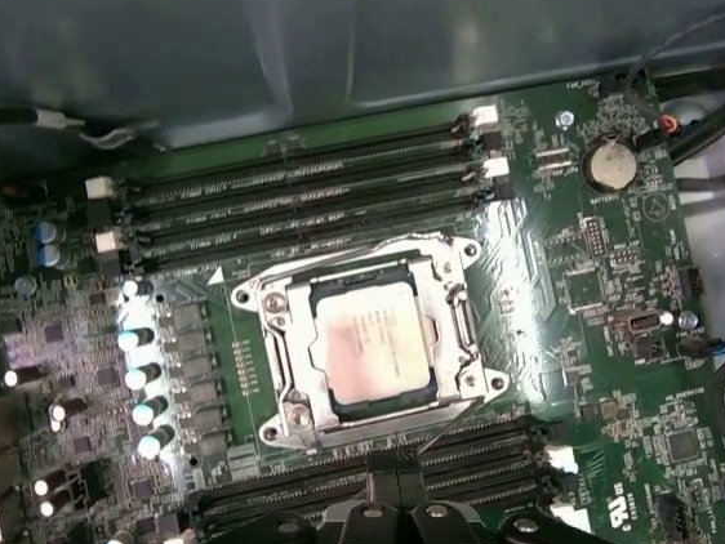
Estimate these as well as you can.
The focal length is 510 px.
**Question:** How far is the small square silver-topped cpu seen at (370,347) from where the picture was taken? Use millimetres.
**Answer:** The camera is 200 millimetres from the small square silver-topped cpu seen at (370,347).

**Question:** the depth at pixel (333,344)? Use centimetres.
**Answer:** Roughly 19.9 centimetres.

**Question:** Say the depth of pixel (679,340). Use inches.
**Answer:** Depth: 8.6 inches.

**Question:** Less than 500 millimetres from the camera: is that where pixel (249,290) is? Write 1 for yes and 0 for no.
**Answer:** 1

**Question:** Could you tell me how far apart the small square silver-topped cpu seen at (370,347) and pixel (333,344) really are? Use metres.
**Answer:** Roughly 0.015 metres.

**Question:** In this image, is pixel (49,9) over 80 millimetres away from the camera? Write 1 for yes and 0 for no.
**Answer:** 1

